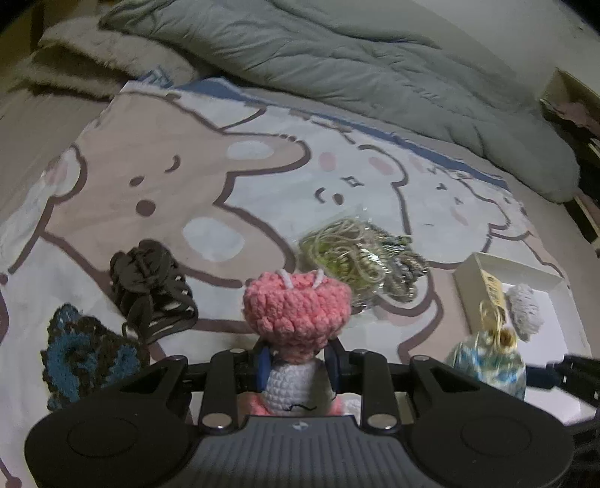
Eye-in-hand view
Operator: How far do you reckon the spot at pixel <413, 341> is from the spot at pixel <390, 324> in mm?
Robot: 32 mm
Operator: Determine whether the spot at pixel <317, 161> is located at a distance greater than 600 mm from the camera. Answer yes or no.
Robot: no
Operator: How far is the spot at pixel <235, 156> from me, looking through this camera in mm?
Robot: 360 mm
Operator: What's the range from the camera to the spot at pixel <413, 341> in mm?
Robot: 270 mm
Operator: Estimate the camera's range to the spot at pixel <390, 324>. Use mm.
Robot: 275 mm
